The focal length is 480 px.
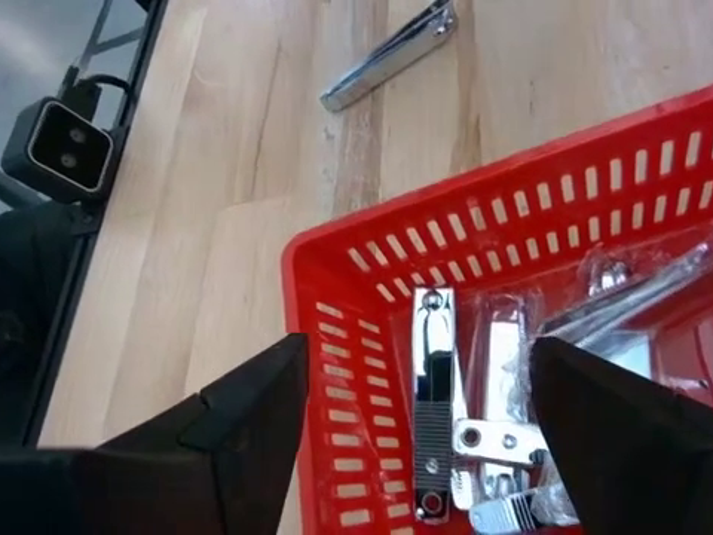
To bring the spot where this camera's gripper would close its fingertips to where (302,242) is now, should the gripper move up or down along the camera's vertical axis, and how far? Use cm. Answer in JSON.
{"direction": "up", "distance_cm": 2.7}

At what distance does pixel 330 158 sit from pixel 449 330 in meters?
0.119

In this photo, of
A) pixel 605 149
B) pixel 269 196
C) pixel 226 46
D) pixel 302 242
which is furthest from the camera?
pixel 226 46

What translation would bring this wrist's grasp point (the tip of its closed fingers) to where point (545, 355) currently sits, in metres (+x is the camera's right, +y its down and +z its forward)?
(0.024, -0.002, -0.014)

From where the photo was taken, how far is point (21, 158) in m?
0.267

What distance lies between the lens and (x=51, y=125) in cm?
27.7

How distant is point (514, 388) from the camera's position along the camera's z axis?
0.503ft

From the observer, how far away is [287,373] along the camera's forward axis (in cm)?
8.6

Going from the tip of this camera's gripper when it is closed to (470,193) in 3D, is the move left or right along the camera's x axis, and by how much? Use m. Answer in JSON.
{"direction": "right", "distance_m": 0.020}

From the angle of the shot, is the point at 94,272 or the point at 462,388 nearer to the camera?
the point at 462,388

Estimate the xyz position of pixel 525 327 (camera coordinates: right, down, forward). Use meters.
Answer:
(0.057, 0.021, 0.163)

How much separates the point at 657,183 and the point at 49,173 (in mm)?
295

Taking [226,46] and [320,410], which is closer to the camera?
[320,410]

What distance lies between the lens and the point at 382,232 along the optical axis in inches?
6.10

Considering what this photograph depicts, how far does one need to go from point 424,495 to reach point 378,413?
2.9 centimetres

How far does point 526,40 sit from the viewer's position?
222 mm

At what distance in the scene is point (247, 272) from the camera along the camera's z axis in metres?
0.237

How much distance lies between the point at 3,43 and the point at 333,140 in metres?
3.049

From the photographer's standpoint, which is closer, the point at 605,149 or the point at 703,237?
the point at 605,149

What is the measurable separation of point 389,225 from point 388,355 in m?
0.057

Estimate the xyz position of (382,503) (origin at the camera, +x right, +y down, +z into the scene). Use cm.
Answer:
(0.8, 7.2, 14.7)

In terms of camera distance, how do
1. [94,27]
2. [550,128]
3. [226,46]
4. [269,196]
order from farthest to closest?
[94,27] → [226,46] → [269,196] → [550,128]

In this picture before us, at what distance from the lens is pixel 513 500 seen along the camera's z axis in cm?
13.6

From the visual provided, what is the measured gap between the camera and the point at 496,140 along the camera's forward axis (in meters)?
0.208

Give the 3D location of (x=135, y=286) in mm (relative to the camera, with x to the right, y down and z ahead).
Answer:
(-120, 10, 265)

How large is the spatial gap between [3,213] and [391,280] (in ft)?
2.621

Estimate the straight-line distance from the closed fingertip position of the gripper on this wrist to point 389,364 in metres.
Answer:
0.076
